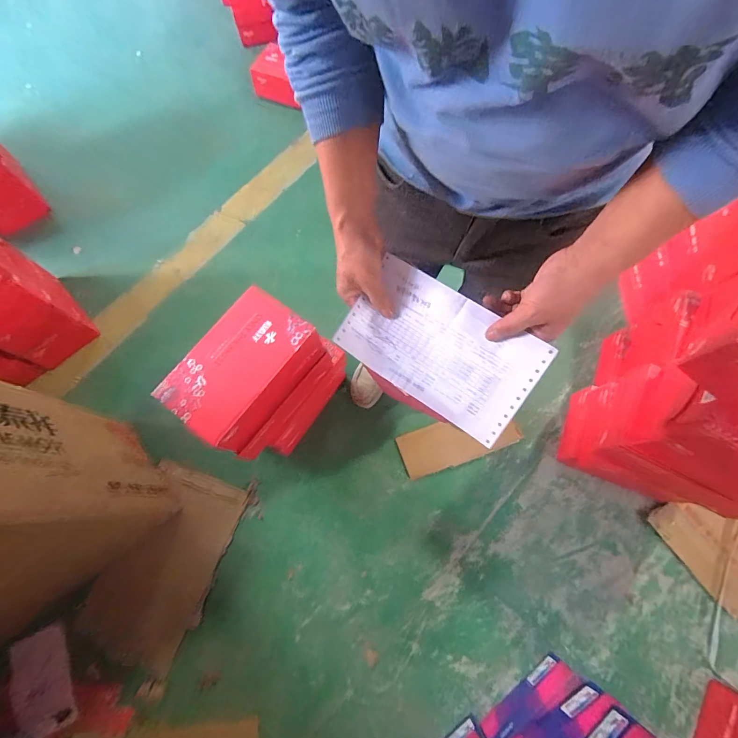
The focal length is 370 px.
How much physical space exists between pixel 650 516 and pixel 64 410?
165.1 cm

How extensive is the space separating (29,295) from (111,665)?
108.0 centimetres

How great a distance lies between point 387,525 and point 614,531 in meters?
0.690

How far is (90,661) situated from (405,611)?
0.881m

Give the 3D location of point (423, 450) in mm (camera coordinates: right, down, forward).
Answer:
(175, 258, 1186)

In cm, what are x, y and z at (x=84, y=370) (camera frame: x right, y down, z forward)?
(-99.5, 0.6, 130.2)

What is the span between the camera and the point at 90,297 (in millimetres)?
1540

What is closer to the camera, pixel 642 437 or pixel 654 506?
pixel 642 437

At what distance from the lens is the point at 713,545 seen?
1109 millimetres

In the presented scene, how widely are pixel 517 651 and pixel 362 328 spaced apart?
1083 mm

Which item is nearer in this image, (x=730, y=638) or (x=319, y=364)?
(x=319, y=364)

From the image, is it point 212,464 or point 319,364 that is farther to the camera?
point 212,464

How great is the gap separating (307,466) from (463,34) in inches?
44.28

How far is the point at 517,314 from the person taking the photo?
40.9 centimetres

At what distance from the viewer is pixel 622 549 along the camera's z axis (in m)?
1.119

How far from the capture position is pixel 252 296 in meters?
0.842

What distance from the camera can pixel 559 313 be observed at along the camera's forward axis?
38.4cm

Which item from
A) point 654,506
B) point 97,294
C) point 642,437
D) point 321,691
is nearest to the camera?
point 642,437

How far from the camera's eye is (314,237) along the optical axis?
4.791 ft

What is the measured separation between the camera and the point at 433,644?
3.383 ft

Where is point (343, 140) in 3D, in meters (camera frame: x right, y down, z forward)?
(-0.028, -0.249, 0.405)

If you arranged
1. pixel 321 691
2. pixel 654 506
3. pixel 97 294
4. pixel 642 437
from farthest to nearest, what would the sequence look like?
pixel 97 294
pixel 654 506
pixel 321 691
pixel 642 437

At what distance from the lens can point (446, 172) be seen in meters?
0.388
